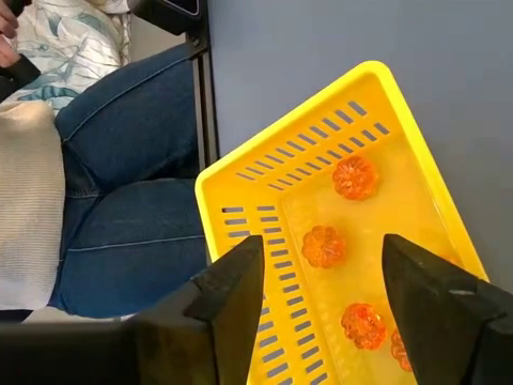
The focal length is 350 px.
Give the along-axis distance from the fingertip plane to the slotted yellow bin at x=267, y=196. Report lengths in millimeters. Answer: About 99mm along the axis.
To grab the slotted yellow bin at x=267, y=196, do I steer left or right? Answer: I'm going with left.
